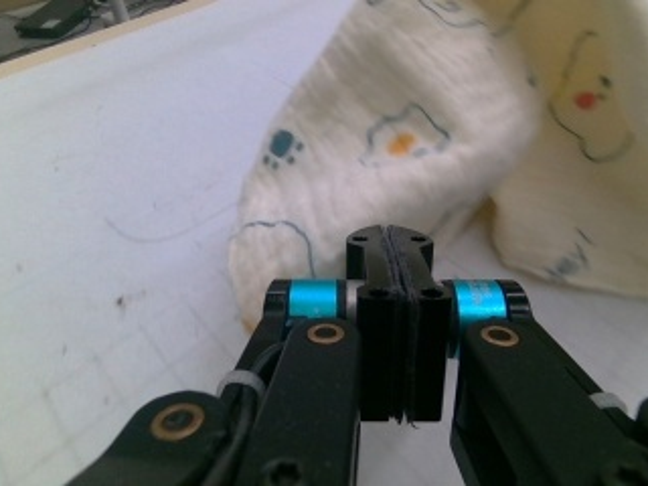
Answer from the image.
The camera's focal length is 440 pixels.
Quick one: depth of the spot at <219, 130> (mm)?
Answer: around 270 mm
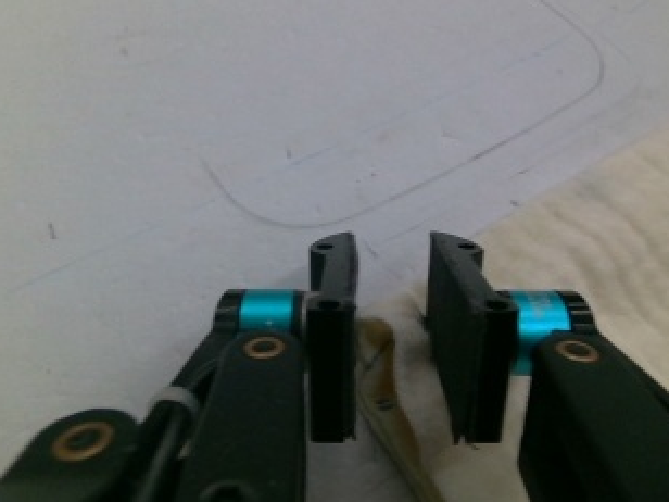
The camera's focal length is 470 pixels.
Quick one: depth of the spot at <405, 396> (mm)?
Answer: around 97 mm
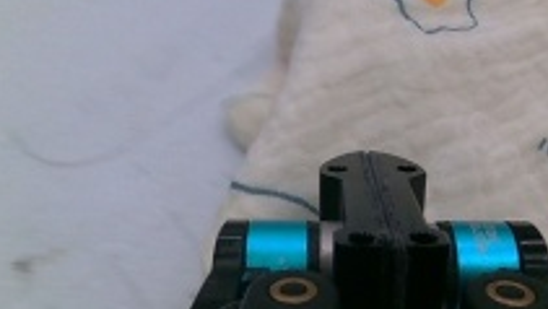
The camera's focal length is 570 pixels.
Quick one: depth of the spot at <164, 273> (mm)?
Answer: around 150 mm
